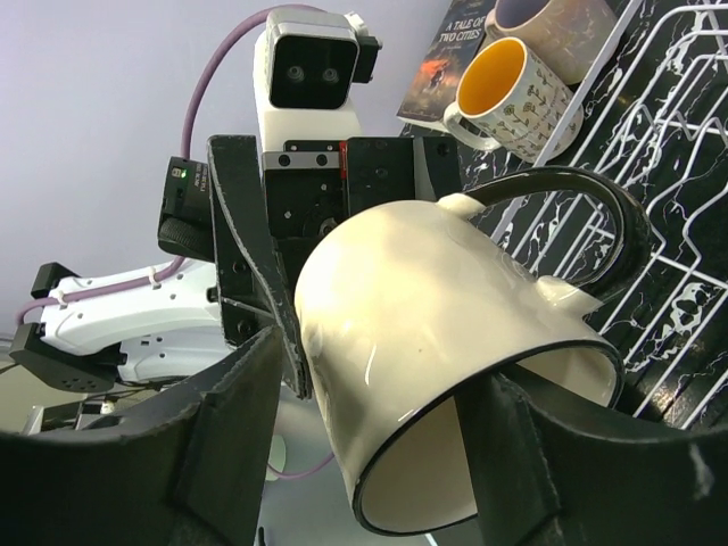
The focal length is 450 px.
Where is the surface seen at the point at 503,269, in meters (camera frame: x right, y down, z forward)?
(0.041, -0.003, 0.136)

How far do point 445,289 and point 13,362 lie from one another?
77.5 cm

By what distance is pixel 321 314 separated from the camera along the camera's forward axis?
146mm

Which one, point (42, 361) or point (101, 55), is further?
point (101, 55)

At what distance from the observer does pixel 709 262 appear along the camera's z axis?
36.0cm

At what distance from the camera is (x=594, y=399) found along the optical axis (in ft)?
0.480

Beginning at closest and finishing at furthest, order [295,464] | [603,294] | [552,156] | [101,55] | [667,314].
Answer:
[603,294] < [667,314] < [552,156] < [101,55] < [295,464]

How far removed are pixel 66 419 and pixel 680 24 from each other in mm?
889

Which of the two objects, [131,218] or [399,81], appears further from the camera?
[399,81]

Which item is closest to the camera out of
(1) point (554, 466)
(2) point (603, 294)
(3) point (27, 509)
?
(3) point (27, 509)

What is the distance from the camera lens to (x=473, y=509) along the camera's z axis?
6.20 inches

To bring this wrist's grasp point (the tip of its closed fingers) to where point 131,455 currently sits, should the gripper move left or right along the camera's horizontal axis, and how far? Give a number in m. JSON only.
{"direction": "left", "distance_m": 0.027}

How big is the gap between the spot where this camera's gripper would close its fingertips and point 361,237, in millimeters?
33

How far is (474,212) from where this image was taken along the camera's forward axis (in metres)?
0.159

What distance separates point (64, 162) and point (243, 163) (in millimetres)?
567

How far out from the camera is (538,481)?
70 mm

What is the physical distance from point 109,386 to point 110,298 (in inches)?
4.58

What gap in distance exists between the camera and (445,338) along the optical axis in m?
0.116

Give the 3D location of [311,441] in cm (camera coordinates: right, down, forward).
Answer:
(-9.4, 27.0, 73.2)

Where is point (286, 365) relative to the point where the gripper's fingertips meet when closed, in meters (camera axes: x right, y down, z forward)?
(-0.029, 0.014, 0.018)

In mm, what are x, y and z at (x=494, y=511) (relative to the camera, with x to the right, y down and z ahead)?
(27, 50, 94)

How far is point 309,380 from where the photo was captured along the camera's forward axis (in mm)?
160

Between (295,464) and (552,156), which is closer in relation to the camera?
(552,156)

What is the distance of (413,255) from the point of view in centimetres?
13.7

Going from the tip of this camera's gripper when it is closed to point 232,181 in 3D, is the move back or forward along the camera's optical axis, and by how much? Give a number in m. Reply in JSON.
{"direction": "forward", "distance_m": 0.048}

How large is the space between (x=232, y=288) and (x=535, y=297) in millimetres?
142

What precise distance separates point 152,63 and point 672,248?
26.22 inches
